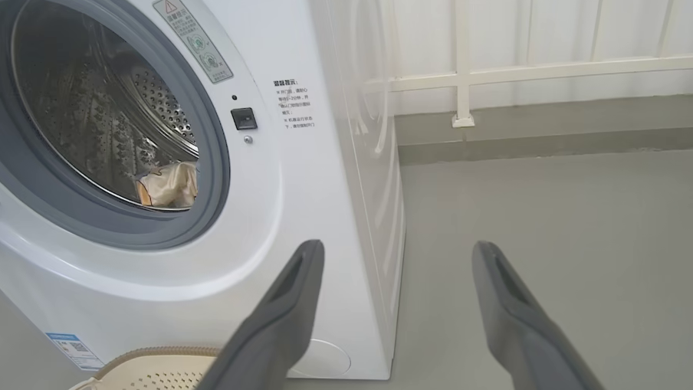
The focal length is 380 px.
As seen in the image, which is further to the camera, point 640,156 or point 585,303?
point 640,156

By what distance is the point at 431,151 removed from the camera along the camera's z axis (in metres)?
1.202

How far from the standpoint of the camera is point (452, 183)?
110.1cm

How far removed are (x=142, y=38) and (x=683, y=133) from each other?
1357mm

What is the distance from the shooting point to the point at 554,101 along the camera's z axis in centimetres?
128.6

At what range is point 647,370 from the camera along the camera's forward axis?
0.524m

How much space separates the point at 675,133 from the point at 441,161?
2.317ft

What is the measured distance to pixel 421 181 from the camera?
1150 mm

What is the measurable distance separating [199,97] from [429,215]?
0.704m

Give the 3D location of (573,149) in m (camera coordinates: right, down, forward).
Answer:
(0.702, -0.143, 1.114)

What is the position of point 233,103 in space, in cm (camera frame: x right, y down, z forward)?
(-11.3, -9.1, 39.9)

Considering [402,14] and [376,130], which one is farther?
[402,14]

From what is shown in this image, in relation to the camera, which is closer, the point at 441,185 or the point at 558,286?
the point at 558,286

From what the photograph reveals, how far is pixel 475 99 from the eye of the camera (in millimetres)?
1322

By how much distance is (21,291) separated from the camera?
2.030 ft

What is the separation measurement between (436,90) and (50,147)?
1.053 m

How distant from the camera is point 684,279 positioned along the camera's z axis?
65.0cm

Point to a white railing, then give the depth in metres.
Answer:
[586,63], 1.103 metres
